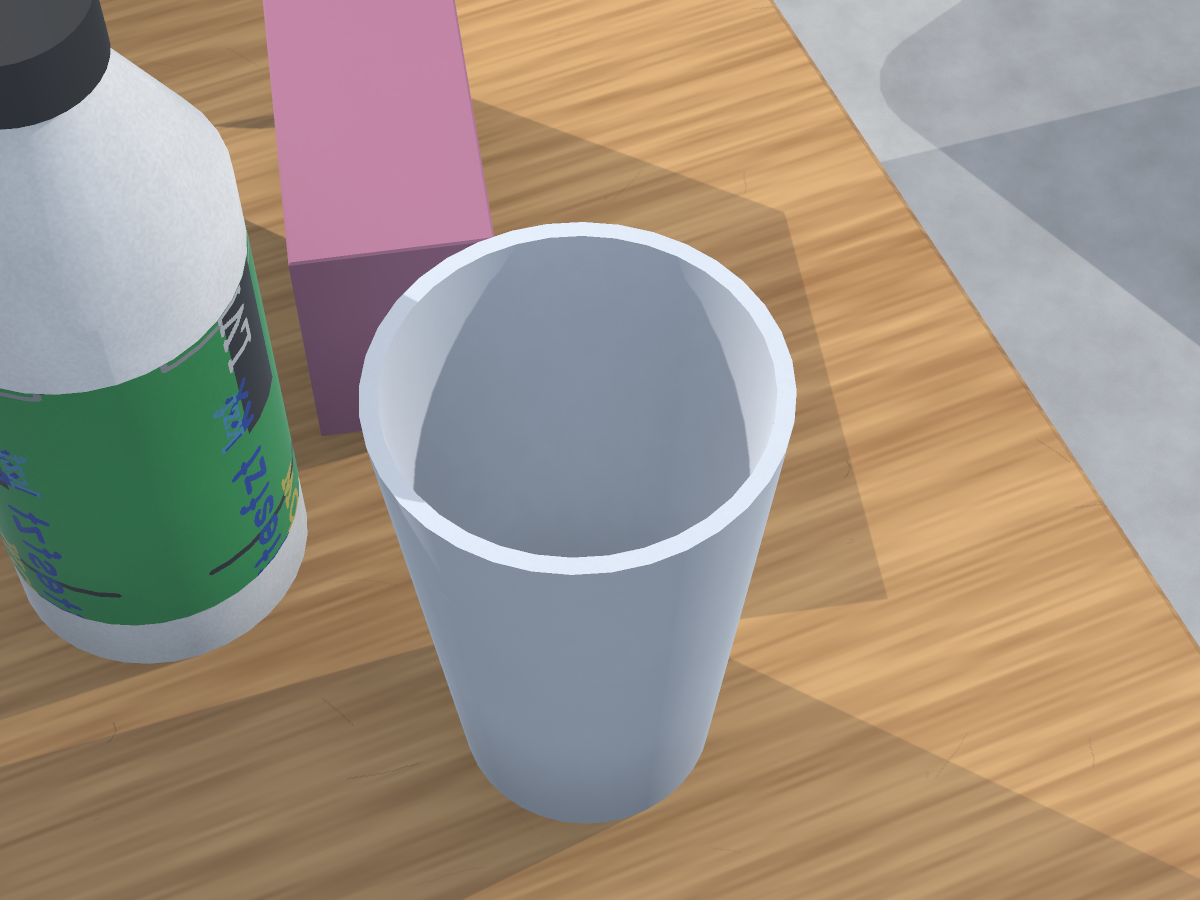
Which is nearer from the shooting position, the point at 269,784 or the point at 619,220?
the point at 269,784

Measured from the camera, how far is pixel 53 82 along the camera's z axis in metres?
0.33

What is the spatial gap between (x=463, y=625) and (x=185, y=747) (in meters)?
0.10

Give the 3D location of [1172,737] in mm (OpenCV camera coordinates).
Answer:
(110, 55, 431)

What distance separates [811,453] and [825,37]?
1.33 metres

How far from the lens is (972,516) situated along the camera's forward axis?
0.46m

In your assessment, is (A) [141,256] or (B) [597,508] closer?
(A) [141,256]

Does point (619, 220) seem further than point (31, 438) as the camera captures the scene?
Yes

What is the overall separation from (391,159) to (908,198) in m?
1.25

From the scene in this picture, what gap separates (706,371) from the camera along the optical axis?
1.239 ft

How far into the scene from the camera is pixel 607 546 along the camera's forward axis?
0.43 m

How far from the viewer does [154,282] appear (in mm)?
359

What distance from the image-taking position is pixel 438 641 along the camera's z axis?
0.38 meters

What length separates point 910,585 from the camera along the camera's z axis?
45.1 cm

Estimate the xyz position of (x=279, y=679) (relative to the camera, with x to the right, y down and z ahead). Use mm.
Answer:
(-63, 45, 440)

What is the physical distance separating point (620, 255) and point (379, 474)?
5.9cm

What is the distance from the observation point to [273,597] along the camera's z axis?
0.45 meters

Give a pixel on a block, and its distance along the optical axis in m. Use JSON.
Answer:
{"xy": [368, 170], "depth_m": 0.440}
